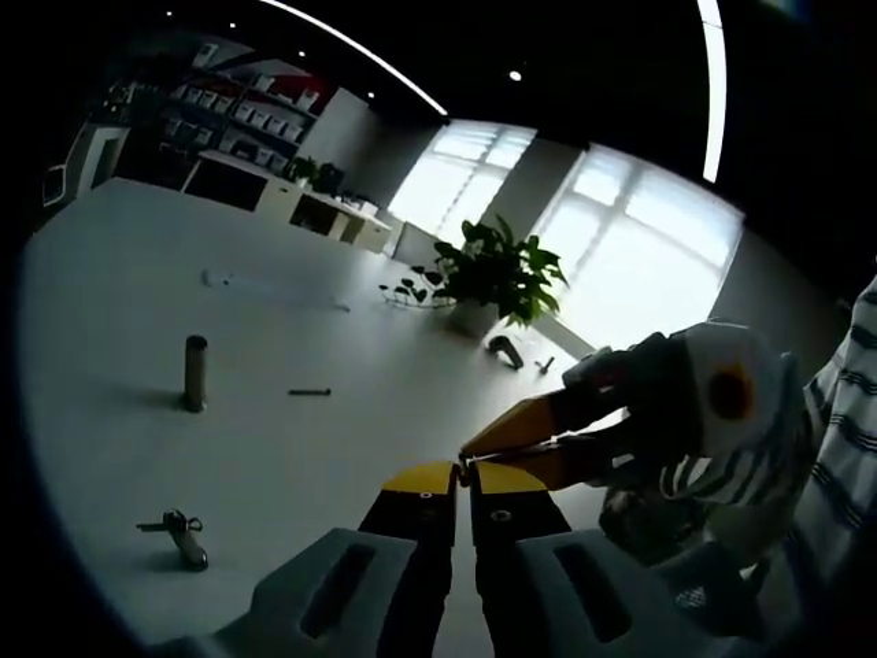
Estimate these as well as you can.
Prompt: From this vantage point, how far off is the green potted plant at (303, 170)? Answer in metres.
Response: 2.41 meters

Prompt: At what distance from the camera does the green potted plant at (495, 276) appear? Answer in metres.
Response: 0.80 meters

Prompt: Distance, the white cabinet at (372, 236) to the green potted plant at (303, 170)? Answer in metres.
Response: 1.13 meters

